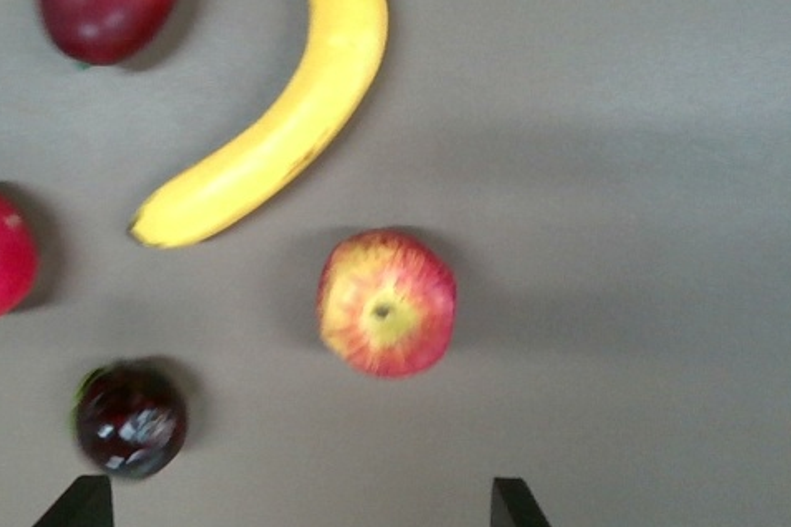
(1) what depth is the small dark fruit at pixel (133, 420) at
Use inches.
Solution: About 12.8 in
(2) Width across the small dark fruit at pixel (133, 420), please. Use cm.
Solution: About 6.1 cm
